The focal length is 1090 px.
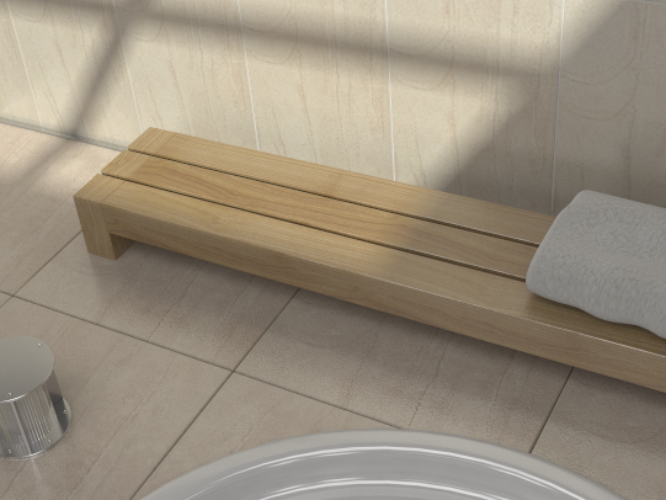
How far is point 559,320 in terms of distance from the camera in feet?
5.50

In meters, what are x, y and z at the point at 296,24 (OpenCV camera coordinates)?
(-0.07, -0.41, 1.99)

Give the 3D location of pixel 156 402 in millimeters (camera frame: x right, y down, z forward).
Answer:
(-291, 252, 1789)

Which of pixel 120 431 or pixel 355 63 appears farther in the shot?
pixel 355 63

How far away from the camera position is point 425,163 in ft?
6.72

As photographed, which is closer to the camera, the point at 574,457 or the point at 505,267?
the point at 574,457

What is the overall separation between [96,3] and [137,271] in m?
0.57

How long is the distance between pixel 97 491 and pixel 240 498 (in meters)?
0.22

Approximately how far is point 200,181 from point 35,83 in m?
0.63

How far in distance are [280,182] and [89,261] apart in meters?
0.41

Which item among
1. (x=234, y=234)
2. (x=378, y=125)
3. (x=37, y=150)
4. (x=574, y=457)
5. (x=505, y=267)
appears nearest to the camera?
(x=574, y=457)

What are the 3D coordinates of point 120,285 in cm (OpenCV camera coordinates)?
(-40, 7, 204)

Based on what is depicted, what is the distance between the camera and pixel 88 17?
87.9 inches

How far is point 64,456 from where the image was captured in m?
1.71

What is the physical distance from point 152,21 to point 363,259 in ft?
2.32

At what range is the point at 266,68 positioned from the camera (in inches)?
82.2

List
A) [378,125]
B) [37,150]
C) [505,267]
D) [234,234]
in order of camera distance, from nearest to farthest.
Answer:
[505,267], [234,234], [378,125], [37,150]

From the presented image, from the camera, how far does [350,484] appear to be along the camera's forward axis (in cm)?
169

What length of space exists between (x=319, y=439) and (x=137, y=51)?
0.97 meters

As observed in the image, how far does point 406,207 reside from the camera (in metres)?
1.93

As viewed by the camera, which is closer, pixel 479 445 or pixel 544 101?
pixel 479 445

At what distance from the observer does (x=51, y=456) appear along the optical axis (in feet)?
5.61

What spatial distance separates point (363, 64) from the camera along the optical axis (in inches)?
77.9
